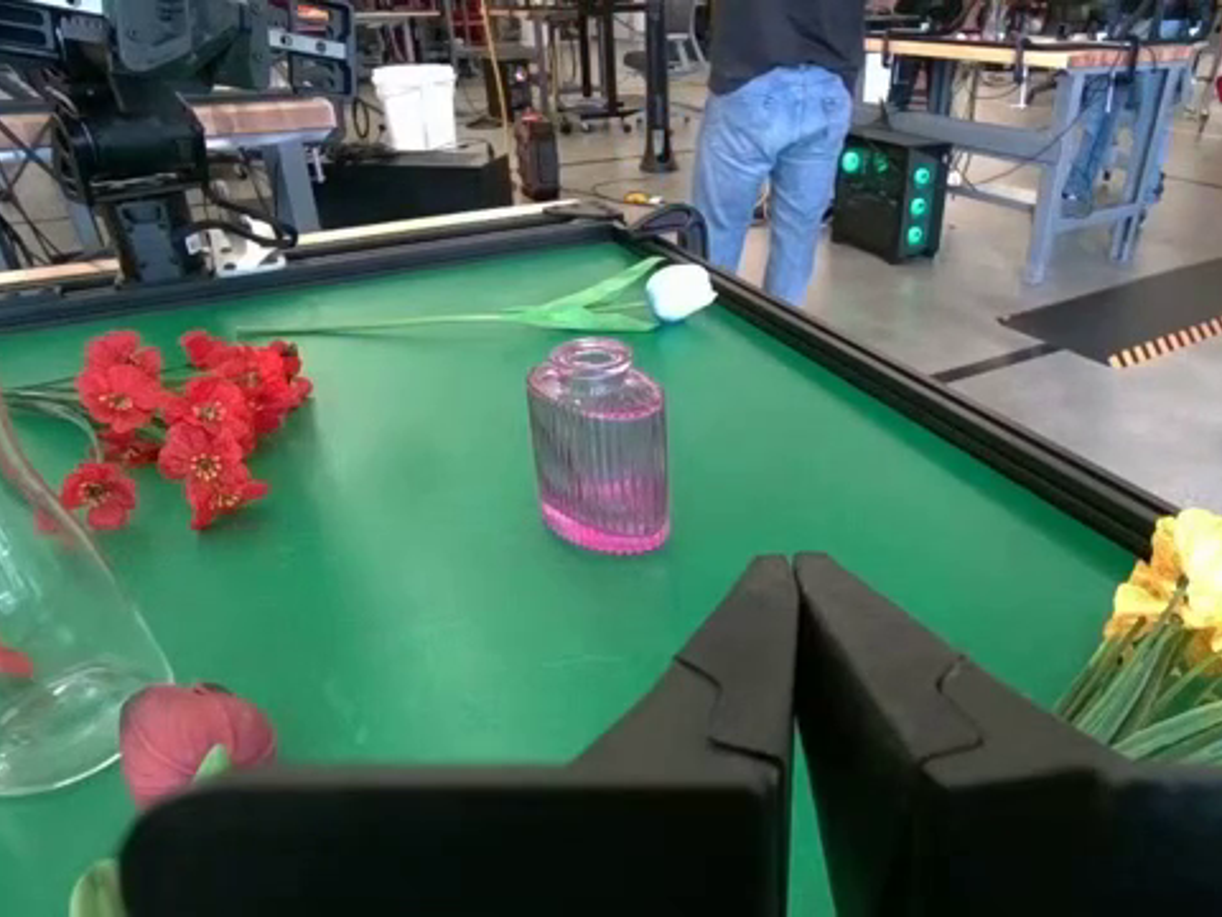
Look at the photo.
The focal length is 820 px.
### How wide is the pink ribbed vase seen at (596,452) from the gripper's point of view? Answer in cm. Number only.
5.7

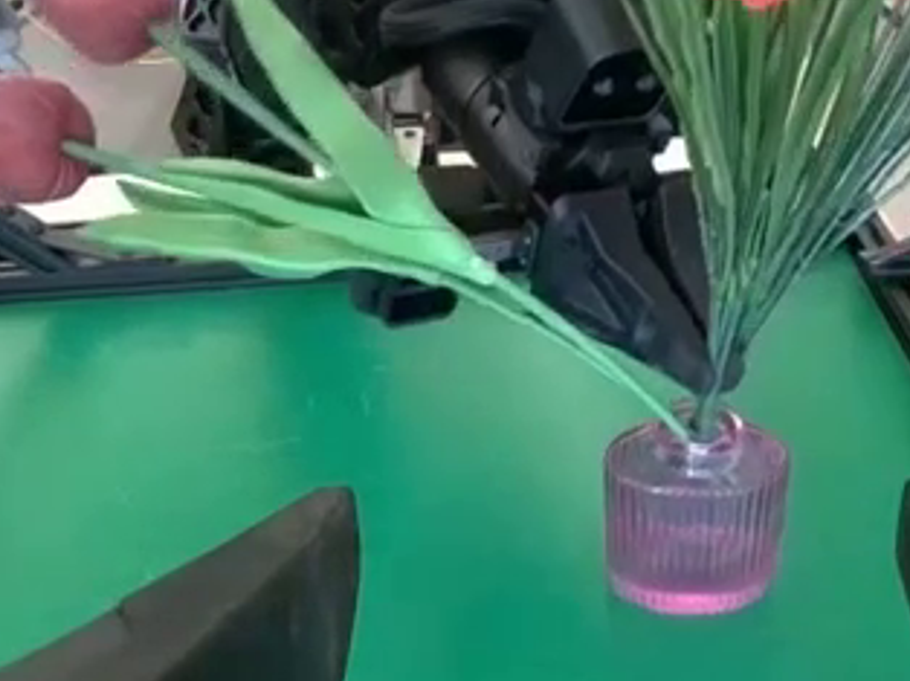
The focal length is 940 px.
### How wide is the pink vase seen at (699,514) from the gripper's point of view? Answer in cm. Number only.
6.8

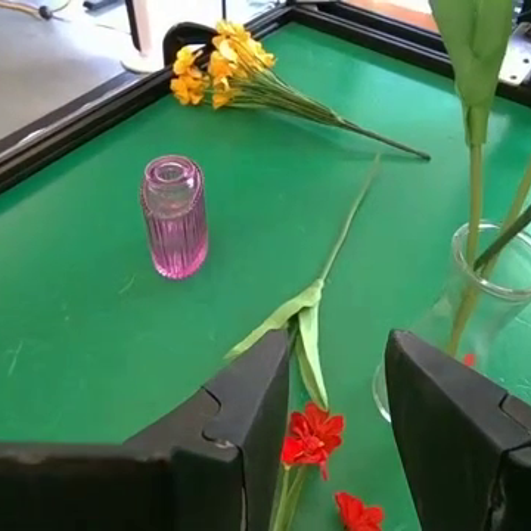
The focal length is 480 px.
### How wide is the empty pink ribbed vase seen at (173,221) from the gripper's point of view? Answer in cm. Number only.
4.4

